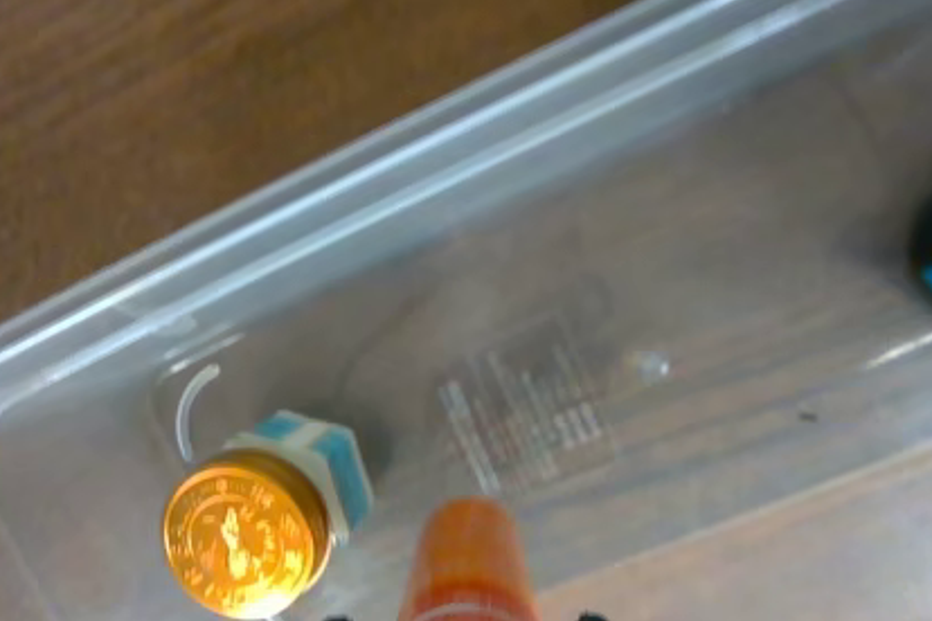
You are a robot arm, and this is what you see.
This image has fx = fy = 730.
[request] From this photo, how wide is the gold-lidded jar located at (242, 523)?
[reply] Approximately 4.0 cm.
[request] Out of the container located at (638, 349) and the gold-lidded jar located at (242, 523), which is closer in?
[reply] The gold-lidded jar.
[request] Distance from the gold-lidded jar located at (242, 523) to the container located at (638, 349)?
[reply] Approximately 11.8 cm.
